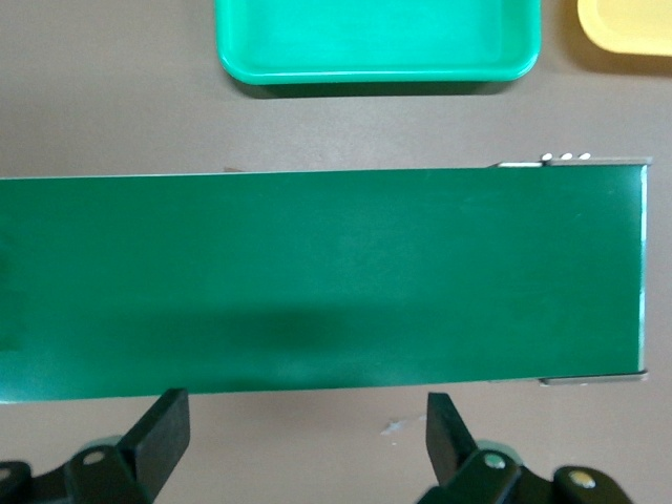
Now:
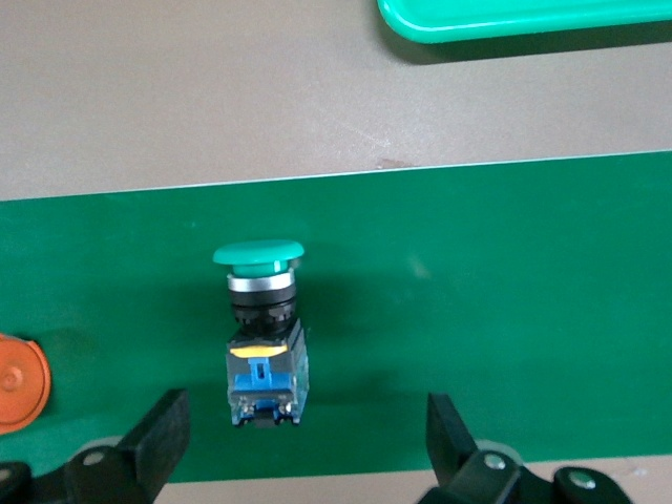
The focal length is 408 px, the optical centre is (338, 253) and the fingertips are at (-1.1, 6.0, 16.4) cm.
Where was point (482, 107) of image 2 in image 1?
[304, 133]
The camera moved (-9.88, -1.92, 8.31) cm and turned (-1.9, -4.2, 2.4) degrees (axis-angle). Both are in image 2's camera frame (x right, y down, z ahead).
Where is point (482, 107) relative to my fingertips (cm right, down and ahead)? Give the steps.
In image 1: (304, 133)
Lens distortion: small
Corrected for the turn = (304, 133) rotated by (1.9, 4.2, -2.4) degrees = (328, 120)
Disparity in x = 328 - 482 = -154 px
Pixels from centre = 328 - 338 = -10 px
Depth = (focal length * move right - pixels from centre * move ahead) / disparity = (408 * (-9.88) - (-10) * 8.31) / (-154) = (-4031.04 - (-83.1)) / (-154) = -3947.94 / (-154) = 25.6 cm
Right of the camera ≈ 9.1 cm
Down from the camera ≈ -9.3 cm
From the fingertips = (right, down, depth) - fingertips = (9.1, -9.3, 25.6) - (-1.1, 6.0, 16.4) = (10.2, -15.3, 9.2) cm
Would closing now pinch that exact spot? no
